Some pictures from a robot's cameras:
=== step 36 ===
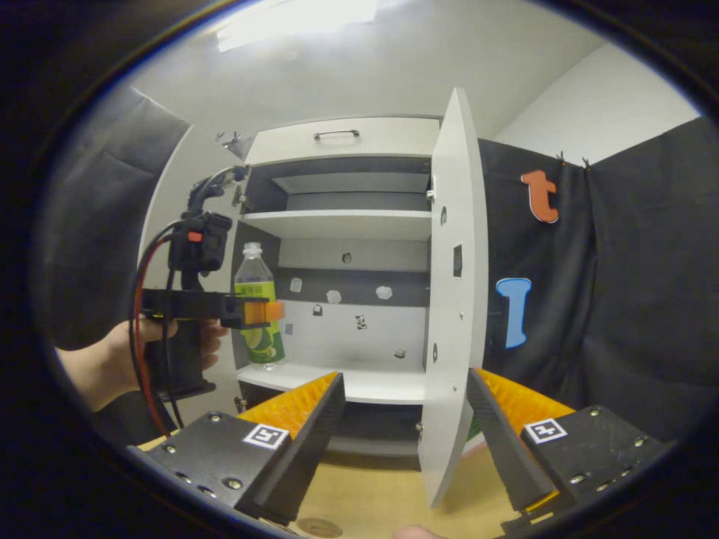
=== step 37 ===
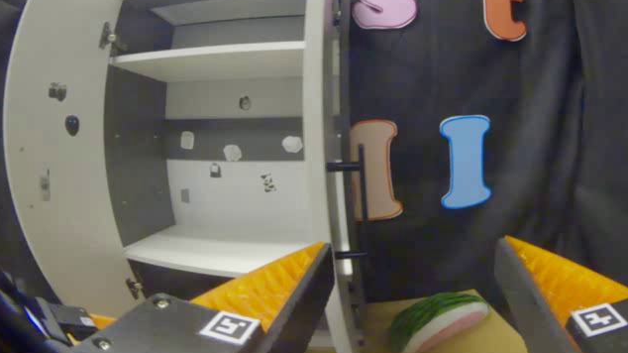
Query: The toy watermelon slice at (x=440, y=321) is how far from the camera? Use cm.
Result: 66.4 cm.
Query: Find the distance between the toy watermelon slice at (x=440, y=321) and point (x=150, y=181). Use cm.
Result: 79.0 cm.
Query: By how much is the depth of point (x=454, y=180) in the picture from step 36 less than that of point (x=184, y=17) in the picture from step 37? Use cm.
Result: 41.7 cm.
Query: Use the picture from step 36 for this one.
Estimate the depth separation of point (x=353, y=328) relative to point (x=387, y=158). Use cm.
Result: 25.7 cm.
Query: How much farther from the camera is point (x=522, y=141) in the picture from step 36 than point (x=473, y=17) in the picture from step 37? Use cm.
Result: 63.4 cm.
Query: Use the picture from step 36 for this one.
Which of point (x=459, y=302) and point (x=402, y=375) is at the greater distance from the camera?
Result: Point (x=402, y=375).
